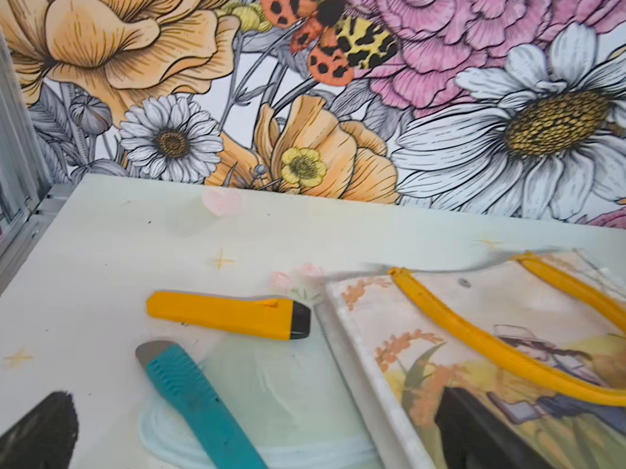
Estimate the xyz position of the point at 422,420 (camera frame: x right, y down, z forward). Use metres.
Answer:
(0.072, 0.117, 0.281)

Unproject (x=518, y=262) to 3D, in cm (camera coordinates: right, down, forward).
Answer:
(22.0, 2.6, 45.2)

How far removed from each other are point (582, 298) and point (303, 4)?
38.0 cm

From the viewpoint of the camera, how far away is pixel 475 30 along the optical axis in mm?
381

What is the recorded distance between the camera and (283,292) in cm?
37.9

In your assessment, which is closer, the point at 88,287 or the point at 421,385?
the point at 421,385

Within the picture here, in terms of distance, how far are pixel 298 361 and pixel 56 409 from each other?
259 millimetres

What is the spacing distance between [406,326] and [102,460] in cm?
25.2

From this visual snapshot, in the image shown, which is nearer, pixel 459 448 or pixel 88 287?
pixel 459 448

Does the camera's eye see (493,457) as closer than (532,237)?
Yes

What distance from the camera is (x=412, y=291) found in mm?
371

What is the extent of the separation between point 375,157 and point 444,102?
93 mm

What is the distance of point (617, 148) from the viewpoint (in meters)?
0.488

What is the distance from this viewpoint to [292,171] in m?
0.471

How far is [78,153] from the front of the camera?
0.427 meters

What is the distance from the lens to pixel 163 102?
397mm

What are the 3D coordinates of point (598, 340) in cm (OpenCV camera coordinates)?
(24.5, 8.4, 37.6)

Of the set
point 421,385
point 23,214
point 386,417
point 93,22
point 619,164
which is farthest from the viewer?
point 619,164

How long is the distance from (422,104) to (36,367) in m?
0.437

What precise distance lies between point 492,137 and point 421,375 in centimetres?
28.7

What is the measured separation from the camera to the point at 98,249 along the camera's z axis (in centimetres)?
36.8

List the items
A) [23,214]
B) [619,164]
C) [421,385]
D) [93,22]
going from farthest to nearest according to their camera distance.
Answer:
[619,164], [23,214], [93,22], [421,385]

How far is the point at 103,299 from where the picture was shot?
331 millimetres
